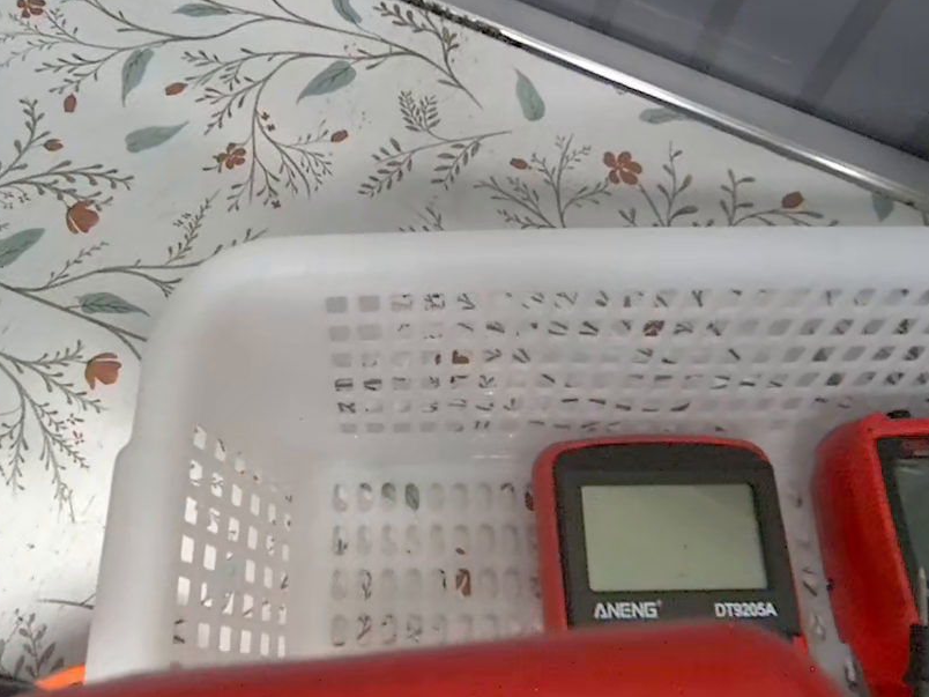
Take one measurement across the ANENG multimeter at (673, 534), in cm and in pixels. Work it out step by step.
True size ≈ 8.5 cm
Edges: (538, 531), (783, 538)
Size in the image = sqrt((783 - 538)^2 + (538 - 531)^2) = 245 px
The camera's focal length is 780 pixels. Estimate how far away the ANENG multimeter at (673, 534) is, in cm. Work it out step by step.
Depth = focal length * true size / size in the image = 780 * 8.5 / 245 = 27.1 cm
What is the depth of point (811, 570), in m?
0.303
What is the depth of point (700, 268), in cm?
24.4
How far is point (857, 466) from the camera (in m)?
0.277
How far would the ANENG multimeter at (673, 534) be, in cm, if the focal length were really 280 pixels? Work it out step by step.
Depth = focal length * true size / size in the image = 280 * 8.5 / 245 = 9.7 cm
